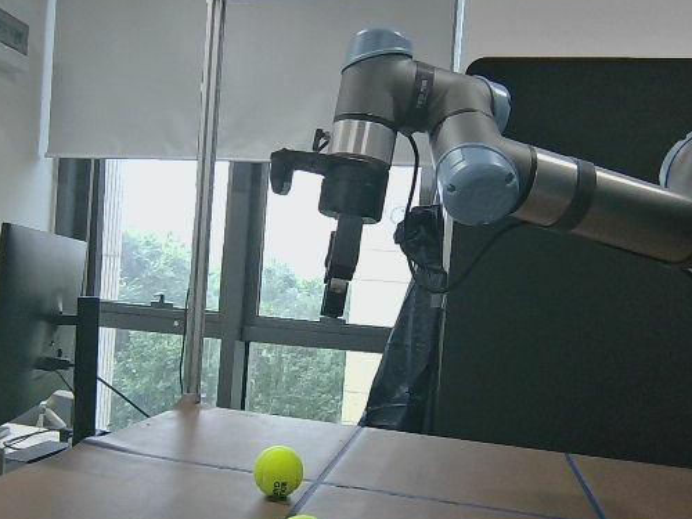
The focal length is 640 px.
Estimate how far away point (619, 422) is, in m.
2.03
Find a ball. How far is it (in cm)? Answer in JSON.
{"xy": [278, 472], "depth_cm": 85.2}
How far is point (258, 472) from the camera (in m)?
0.86
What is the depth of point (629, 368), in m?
2.03
